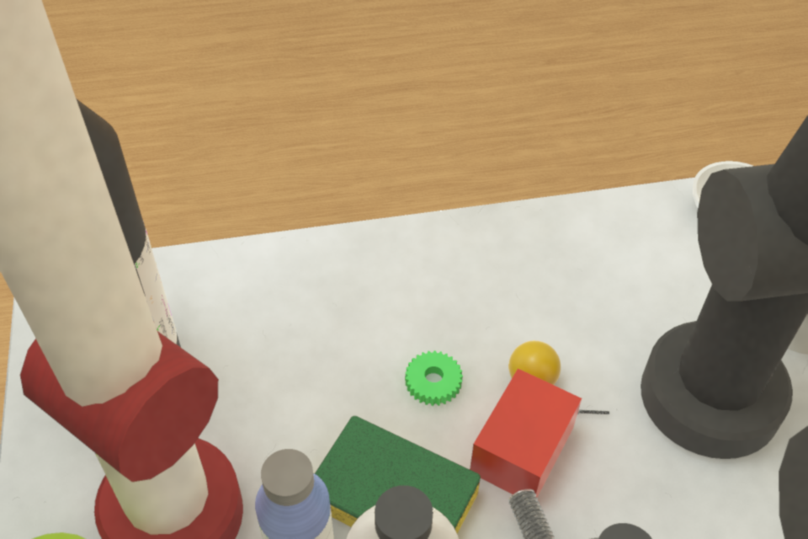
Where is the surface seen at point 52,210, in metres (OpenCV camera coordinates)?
(-0.142, -0.024, 0.381)

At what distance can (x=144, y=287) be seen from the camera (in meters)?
0.625

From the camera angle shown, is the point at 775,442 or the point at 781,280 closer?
the point at 781,280

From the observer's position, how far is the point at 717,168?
2.815ft

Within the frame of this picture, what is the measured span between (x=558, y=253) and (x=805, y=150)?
0.336 m

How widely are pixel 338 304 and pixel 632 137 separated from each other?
54.75 inches

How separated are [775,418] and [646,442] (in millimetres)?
92

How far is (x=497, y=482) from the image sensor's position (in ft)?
2.207

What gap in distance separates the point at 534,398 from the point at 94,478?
32.2 centimetres

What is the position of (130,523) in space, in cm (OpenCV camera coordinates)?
(-18.0, 16.7, 62.0)

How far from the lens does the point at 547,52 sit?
2.203 metres

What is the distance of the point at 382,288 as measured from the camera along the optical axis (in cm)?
79.2

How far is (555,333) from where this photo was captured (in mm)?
764

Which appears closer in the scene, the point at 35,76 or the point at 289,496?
the point at 35,76

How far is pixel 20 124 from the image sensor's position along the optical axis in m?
0.346

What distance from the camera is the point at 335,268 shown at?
31.69 inches
